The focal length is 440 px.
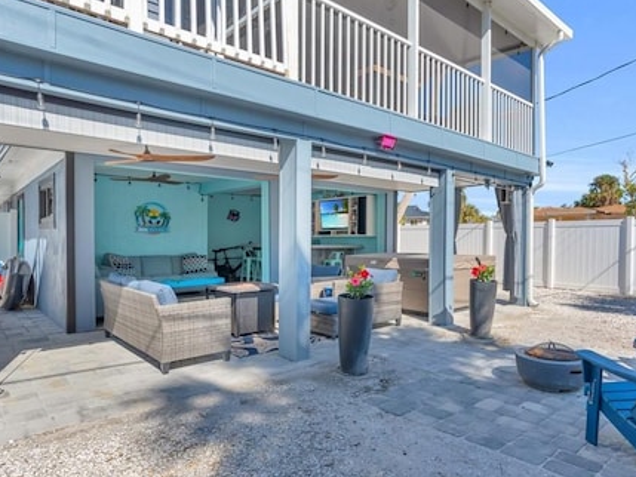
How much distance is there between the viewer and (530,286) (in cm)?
869

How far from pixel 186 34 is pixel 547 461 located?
14.2 feet

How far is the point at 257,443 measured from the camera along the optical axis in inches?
116

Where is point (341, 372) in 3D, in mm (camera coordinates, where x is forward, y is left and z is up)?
(4425, -256, -1371)

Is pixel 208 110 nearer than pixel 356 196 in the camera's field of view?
Yes

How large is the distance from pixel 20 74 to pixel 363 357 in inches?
144

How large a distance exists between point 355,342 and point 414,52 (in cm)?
393

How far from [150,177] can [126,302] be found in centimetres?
357

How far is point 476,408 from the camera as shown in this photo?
11.5ft

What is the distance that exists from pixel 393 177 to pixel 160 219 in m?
4.82

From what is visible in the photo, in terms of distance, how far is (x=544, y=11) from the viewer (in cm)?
723

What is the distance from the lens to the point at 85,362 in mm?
4951

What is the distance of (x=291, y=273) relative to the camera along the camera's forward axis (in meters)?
4.75

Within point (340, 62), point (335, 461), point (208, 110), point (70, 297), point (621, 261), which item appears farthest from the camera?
point (621, 261)

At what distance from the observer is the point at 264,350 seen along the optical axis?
5328 millimetres

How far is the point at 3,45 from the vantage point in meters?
3.17

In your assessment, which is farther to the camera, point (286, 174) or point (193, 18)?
point (286, 174)

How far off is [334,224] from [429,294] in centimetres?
499

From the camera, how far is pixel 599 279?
10393 mm

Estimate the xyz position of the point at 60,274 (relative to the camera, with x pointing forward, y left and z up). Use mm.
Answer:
(6795, 3790, -549)

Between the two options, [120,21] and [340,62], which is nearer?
[120,21]

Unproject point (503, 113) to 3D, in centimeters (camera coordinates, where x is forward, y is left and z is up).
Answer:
(788, -342, 229)

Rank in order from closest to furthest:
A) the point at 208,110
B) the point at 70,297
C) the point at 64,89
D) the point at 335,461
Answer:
the point at 335,461 < the point at 64,89 < the point at 208,110 < the point at 70,297
